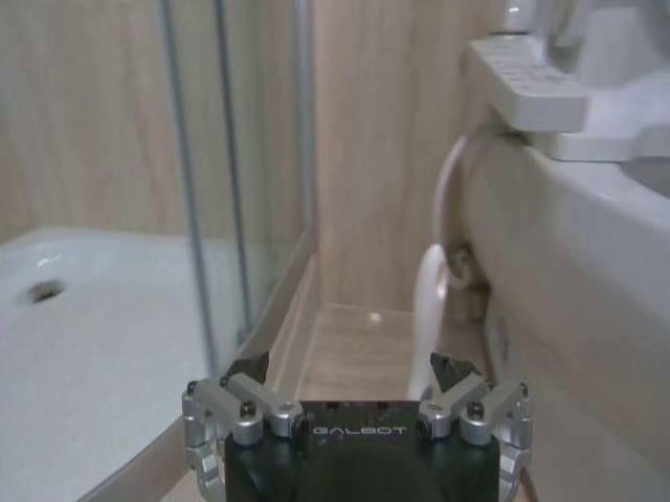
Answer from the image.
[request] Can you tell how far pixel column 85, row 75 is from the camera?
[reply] 83.0 cm.
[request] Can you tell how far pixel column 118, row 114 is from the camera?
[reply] 85.2 cm.
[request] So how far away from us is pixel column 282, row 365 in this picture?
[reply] 67.2 cm.
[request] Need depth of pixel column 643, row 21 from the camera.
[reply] 41.2 cm.
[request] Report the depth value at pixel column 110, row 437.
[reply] 55.8 cm.
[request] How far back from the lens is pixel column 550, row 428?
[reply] 53.8 cm.
